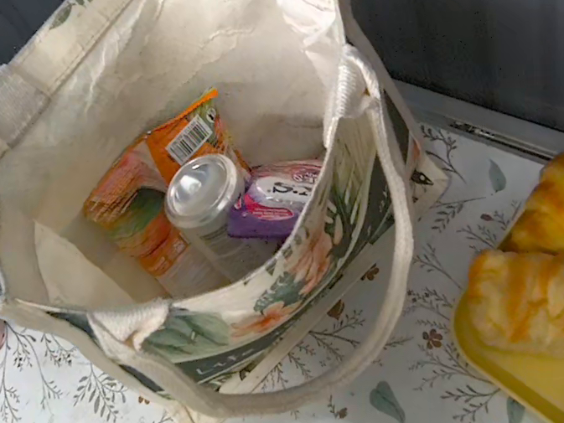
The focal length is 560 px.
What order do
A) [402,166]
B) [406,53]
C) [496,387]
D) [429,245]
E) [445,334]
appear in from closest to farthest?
[402,166]
[496,387]
[445,334]
[429,245]
[406,53]

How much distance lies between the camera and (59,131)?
0.369m

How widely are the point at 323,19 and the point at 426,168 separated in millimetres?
202

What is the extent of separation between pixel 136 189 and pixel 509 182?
297 millimetres

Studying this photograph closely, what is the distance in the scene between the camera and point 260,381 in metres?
0.453

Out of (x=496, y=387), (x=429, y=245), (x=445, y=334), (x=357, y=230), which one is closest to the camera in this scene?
(x=357, y=230)

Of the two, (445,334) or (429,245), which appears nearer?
(445,334)

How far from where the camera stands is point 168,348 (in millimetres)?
278

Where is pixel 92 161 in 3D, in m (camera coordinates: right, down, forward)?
(-0.135, -0.034, 0.400)

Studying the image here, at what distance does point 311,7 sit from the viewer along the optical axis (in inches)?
12.56

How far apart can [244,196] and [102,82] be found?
0.401ft

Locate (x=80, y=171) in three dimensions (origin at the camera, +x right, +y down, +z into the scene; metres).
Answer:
(-0.141, -0.027, 0.393)

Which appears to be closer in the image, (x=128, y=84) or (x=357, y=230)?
(x=357, y=230)

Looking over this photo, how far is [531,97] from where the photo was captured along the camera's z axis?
48.0 centimetres

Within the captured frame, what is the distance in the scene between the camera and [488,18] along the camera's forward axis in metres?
0.441

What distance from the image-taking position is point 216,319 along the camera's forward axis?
0.276 m

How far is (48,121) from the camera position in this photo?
362 millimetres

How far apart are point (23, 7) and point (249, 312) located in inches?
20.32

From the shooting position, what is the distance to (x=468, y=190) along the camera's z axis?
18.42 inches

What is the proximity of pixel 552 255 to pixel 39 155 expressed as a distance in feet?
1.131

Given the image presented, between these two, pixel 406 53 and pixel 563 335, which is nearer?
pixel 563 335

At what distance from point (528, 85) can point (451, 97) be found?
9.0 cm

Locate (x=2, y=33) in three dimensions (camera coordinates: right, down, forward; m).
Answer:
(-0.313, -0.188, 0.623)
